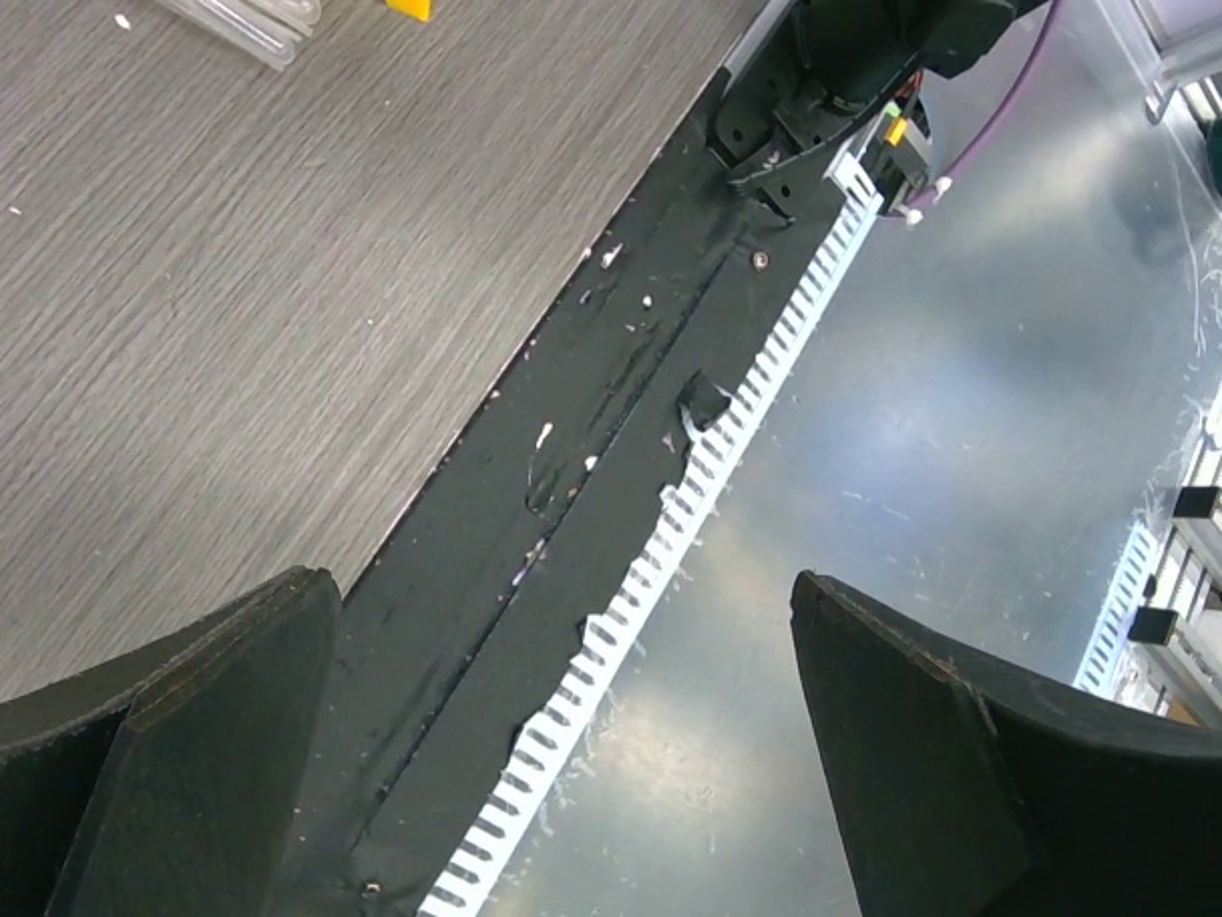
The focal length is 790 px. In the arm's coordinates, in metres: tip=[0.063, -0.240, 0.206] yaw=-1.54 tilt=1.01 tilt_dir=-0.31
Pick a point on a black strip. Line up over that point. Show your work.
Black strip: pixel (519, 541)
Spot straight below the gripper: (345, 551)
Gap right in the picture ~ 0.077 m
Gap up in the picture ~ 0.003 m
Picture right, in the arm's axes = (cos(yaw), sin(yaw)) = (cos(-1.54), sin(-1.54)) = (0.031, -1.000)
Picture up, in the arm's axes = (-sin(yaw), cos(yaw)) = (1.000, 0.031)
Move = gap right * picture right + gap up * picture up = 0.077 * (0.031, -1.000) + 0.003 * (1.000, 0.031) = (0.005, -0.077) m
New position = tip + move = (0.063, -0.240) + (0.005, -0.077) = (0.068, -0.317) m
Length of the move = sqrt(0.005**2 + (-0.077)**2) = 0.077 m
Lined up to begin with (within 0.02 m)? 0.077 >= 0.02, so no
